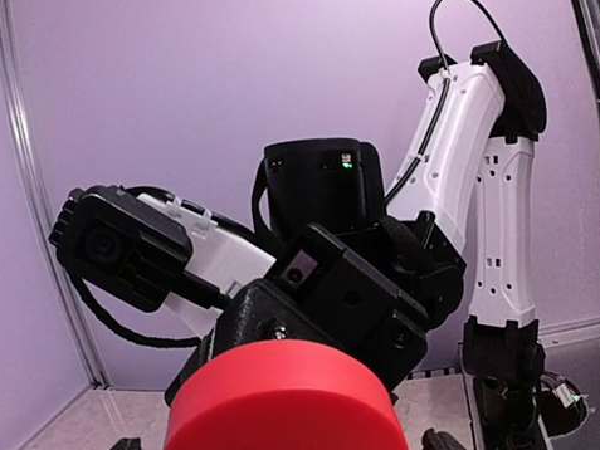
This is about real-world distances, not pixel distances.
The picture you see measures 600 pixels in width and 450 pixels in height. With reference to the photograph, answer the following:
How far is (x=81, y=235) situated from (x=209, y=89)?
57.2cm

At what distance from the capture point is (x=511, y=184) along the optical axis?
409mm

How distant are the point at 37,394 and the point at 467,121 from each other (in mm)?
829

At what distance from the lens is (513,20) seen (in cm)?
56.0

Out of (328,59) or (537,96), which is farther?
(328,59)

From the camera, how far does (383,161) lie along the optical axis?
0.653 m

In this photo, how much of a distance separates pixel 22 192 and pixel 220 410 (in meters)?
0.876

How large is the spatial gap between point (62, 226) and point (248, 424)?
124 mm

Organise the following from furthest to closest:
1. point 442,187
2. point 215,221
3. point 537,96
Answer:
1. point 537,96
2. point 442,187
3. point 215,221

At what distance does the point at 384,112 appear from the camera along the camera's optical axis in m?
0.635

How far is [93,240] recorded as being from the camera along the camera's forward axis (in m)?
0.157

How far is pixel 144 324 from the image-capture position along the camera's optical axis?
0.815m

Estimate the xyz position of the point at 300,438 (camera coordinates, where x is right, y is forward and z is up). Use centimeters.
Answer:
(0.0, 7.4, -3.9)

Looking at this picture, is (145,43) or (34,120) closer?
(145,43)

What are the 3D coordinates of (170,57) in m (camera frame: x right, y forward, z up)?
(-0.211, 0.679, 0.279)

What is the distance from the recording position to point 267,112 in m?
0.670

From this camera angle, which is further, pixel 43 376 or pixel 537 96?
pixel 43 376

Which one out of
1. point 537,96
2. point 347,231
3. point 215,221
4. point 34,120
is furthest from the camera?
point 34,120

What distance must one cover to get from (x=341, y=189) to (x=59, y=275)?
30.55 inches

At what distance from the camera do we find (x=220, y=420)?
0.238ft

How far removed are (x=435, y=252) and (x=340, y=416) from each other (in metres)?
0.234

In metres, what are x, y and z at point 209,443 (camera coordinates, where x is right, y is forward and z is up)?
(-0.016, 0.074, -0.040)

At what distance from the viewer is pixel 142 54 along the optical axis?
68.8 cm
